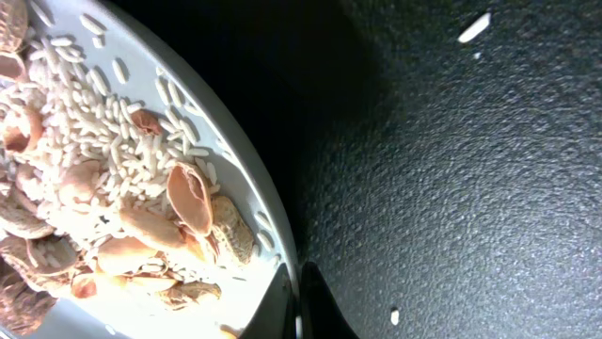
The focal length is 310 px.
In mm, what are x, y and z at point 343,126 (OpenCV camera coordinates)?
(11, -11, 77)

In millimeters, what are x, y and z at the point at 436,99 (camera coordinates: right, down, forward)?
(30, -16, 68)

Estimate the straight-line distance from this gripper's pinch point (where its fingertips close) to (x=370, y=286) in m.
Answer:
0.02

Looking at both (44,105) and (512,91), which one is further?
(44,105)

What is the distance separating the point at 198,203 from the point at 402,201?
0.185ft

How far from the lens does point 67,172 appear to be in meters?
0.09

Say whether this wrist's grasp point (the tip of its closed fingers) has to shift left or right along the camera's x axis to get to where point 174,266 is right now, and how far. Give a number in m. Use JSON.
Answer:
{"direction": "left", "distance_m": 0.043}

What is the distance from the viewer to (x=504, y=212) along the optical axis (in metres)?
0.07

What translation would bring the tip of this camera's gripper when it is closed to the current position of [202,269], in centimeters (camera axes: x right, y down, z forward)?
(-3.2, 0.0, 0.8)

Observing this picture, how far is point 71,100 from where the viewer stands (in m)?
0.08

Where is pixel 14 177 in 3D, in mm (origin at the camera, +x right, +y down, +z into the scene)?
(-90, 2, 95)

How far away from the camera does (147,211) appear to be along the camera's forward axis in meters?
0.09

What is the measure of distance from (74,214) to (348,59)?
3.63 inches

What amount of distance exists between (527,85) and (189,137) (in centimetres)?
8.0

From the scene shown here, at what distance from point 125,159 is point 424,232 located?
3.41 inches

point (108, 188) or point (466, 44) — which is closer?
point (466, 44)

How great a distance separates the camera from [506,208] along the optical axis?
0.07 m

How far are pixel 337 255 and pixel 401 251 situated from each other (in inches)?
0.77

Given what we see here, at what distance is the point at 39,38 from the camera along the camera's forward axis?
80 millimetres

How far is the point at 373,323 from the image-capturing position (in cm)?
10.6

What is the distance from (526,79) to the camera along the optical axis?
2.41 inches

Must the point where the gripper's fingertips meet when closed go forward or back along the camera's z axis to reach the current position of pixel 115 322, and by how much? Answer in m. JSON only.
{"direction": "forward", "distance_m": 0.050}

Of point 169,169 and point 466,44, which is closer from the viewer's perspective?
point 466,44

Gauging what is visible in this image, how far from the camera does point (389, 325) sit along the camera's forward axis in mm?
104
